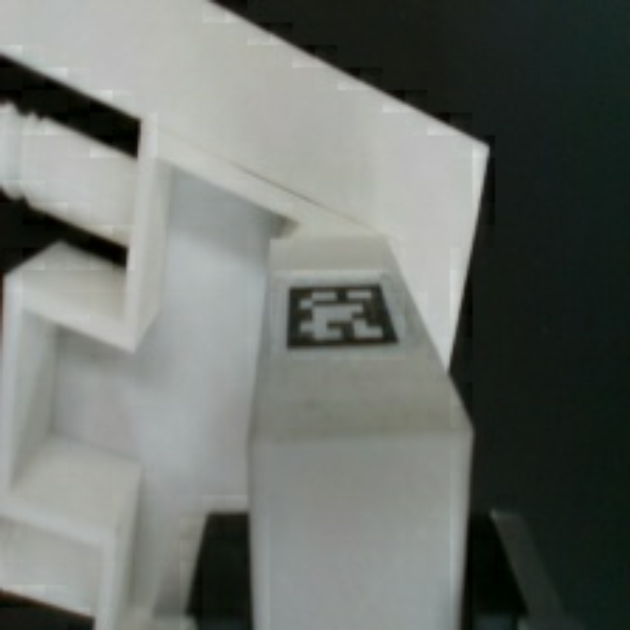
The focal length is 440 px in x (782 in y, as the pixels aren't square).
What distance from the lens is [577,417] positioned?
6.63 inches

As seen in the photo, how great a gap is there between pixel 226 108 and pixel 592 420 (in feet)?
0.486

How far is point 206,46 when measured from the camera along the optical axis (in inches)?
4.44

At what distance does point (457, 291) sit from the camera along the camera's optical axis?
0.128 meters

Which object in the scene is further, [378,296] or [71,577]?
[71,577]

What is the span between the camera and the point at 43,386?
0.464ft

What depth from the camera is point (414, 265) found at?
12.6cm

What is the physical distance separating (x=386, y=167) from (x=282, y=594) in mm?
75

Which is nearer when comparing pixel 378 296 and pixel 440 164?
pixel 378 296

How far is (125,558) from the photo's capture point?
0.148m

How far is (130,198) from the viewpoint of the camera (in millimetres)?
128

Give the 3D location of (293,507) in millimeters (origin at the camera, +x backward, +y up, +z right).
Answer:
(-65, -16, -4)

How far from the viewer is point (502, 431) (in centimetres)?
16.7

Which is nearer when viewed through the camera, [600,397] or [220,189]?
[220,189]

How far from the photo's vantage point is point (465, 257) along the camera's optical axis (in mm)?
127

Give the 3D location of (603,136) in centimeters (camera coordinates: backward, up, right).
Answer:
(-15.5, 3.4, 9.8)

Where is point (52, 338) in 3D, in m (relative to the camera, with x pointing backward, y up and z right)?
(-0.143, -0.005, -0.086)

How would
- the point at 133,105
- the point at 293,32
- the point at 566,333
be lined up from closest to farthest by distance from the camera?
the point at 133,105
the point at 293,32
the point at 566,333

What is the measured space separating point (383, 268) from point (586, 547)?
0.129 metres

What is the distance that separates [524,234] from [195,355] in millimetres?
117

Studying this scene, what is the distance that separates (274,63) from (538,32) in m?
0.092

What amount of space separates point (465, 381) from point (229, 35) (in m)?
0.106

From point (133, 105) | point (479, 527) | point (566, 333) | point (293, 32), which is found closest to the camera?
point (479, 527)
